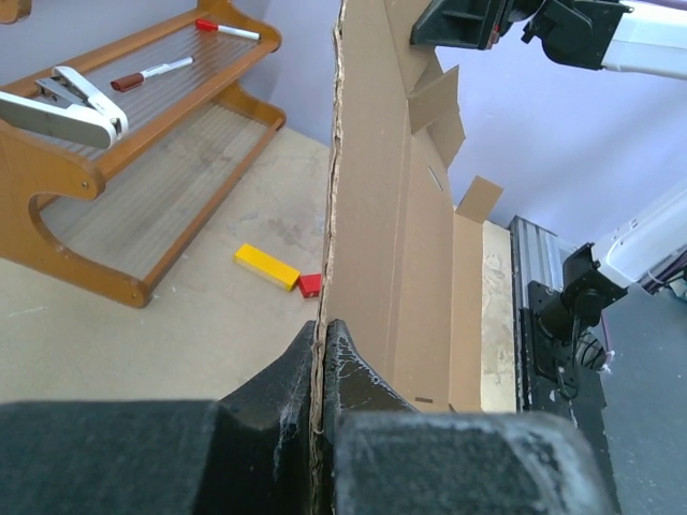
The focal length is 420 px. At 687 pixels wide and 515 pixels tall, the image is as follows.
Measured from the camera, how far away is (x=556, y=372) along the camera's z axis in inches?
23.66

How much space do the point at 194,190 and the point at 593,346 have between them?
0.664 m

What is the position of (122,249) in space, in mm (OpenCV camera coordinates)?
(-278, -14, 510)

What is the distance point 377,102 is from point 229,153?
51.5 cm

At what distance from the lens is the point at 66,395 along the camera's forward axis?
382mm

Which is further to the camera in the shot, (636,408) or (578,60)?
(636,408)

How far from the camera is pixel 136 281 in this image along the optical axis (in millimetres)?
442

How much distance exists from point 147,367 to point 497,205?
2.382 ft

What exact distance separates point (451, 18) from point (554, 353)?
49.6 centimetres

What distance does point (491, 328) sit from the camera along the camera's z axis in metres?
0.637

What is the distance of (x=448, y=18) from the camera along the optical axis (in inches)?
13.50

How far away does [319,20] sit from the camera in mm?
742

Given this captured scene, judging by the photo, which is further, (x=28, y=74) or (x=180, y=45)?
(x=180, y=45)

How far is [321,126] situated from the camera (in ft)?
2.839

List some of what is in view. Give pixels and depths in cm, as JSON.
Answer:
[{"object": "red block", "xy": [310, 283], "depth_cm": 56.5}, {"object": "yellow block", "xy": [266, 266], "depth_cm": 55.2}]

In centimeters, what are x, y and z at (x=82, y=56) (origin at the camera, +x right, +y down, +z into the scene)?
(-30.8, -23.6, 47.6)

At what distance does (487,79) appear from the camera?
2.404 ft

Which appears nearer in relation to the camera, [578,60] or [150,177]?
[578,60]
